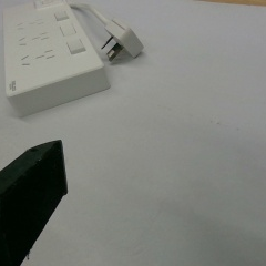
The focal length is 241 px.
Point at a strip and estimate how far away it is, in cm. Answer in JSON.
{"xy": [51, 52], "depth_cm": 23.6}
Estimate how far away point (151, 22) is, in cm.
31.7
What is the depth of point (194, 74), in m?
0.234
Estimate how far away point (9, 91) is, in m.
0.200
